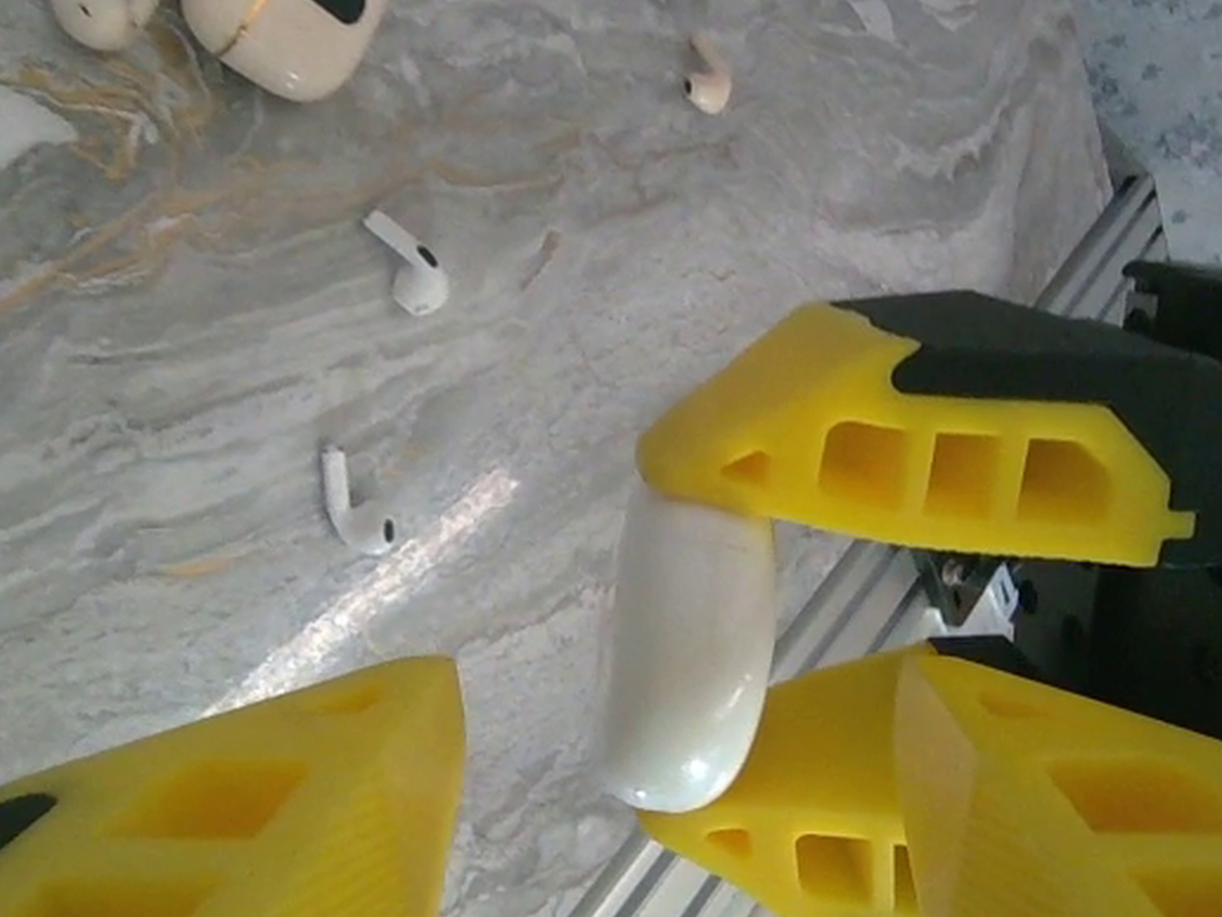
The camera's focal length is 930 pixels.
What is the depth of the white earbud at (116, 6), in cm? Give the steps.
True size ≈ 2.3 cm
Endpoints: (54, 15), (160, 1)
Apparent size = sqrt((160 - 54)^2 + (15 - 1)^2) = 107 px
Depth = focal length * true size / apparent size = 930 * 2.3 / 107 = 20.0 cm
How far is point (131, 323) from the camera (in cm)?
22.5
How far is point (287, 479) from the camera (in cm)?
25.1
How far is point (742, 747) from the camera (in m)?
0.117
